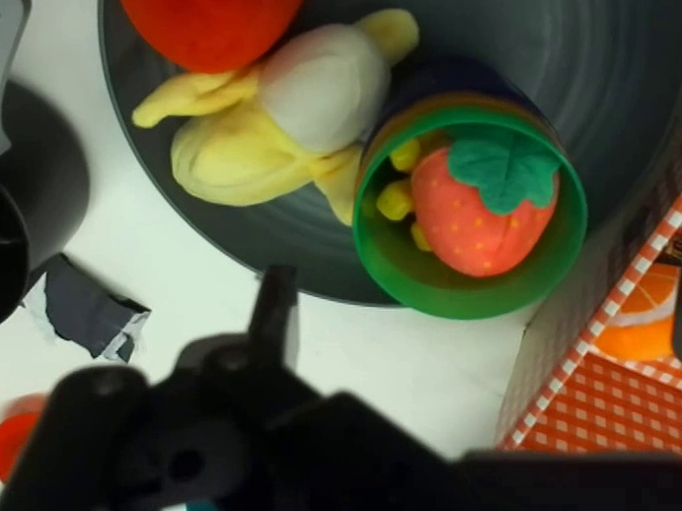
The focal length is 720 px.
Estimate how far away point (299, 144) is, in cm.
29.8
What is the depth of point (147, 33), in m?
0.276
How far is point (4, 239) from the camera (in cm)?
40.3
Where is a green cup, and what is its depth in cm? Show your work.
Location: (457, 94)
Opposite edges: (380, 118), (551, 289)
Apparent size = √((551 − 380)² + (289 − 118)²) = 242 px
Real size ≈ 8.6 cm
Distance = focal length × real size / apparent size = 720 × 8.6 / 242 = 25.6 cm
